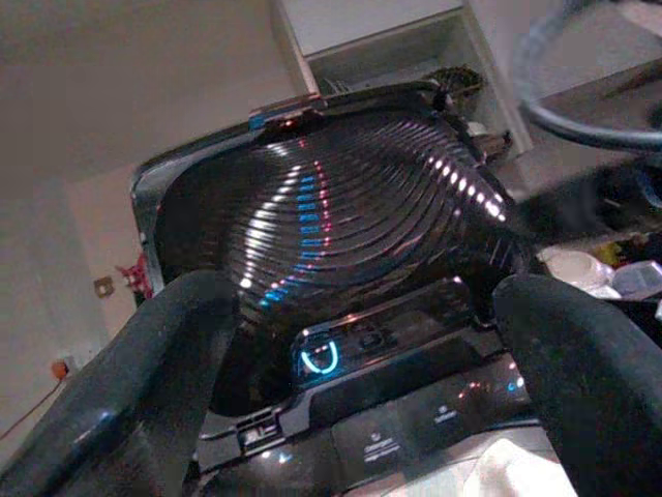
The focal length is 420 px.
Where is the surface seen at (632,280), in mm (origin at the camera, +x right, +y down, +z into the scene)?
(724, 77, 1018)

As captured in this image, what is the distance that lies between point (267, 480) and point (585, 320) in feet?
1.592

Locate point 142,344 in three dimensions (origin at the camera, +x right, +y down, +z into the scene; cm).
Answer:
(-3.0, 1.5, 6.6)

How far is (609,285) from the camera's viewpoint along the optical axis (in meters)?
1.025

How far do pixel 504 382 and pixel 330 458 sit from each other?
0.236 metres

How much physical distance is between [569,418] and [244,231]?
0.451 meters

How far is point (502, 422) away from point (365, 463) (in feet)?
0.599

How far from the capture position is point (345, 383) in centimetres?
50.8

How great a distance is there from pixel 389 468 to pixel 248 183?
38.4cm

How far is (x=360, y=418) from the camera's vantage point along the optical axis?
0.505m

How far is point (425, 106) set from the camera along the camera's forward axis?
586mm

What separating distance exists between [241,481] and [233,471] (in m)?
0.014

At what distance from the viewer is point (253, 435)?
47.7 cm

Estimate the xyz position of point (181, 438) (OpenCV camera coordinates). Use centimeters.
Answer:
(-2.7, 3.3, 7.3)

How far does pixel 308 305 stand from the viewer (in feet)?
1.586

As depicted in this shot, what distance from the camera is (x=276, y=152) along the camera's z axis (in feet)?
1.748

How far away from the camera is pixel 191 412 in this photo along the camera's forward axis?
7.7 centimetres

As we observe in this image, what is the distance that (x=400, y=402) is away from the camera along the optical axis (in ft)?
1.689
